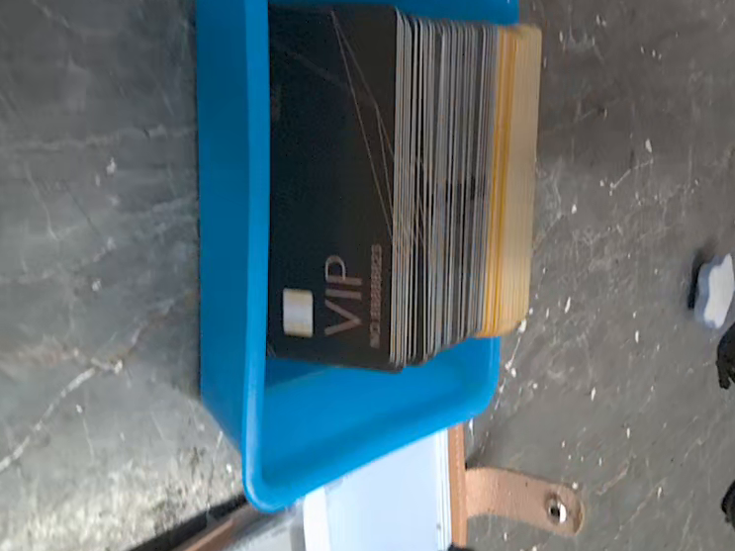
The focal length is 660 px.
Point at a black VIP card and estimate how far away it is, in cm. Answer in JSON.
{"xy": [331, 48], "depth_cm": 16.5}
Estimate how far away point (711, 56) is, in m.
0.415
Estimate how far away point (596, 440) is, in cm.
37.2
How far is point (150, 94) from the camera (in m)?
0.170
